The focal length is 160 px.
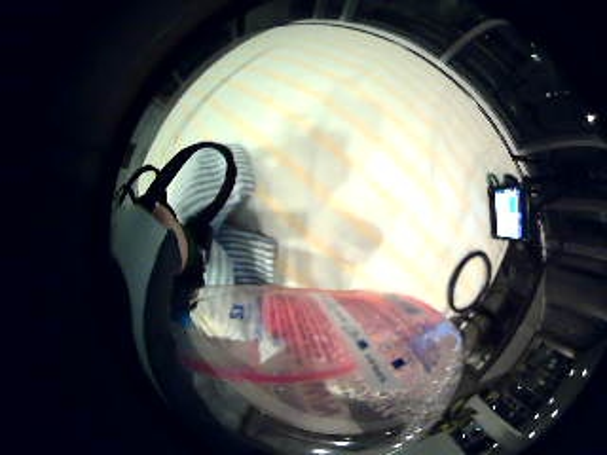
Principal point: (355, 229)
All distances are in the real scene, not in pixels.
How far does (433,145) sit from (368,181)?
0.505 ft

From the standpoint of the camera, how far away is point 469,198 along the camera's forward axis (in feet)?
0.86

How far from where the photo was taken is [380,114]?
0.743 ft

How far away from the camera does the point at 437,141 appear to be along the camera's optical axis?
0.24 m

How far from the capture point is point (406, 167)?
239 millimetres

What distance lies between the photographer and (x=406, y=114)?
23.4 centimetres

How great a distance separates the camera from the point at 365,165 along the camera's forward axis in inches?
9.06

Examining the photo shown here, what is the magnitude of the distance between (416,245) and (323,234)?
0.15 m

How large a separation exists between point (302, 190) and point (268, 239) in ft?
0.30

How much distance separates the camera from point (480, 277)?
289 mm

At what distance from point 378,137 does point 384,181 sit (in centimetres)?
7.8

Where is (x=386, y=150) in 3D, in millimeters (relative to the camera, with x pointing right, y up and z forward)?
(50, 130, 233)

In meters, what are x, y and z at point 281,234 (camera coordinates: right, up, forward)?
(-0.113, -0.007, 0.221)

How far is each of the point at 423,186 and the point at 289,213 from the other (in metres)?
0.22

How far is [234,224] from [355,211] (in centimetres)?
20.3

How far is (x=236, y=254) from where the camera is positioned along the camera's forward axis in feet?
0.62

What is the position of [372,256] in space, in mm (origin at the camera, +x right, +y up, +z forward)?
(27, -43, 243)

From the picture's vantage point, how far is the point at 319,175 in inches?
8.77
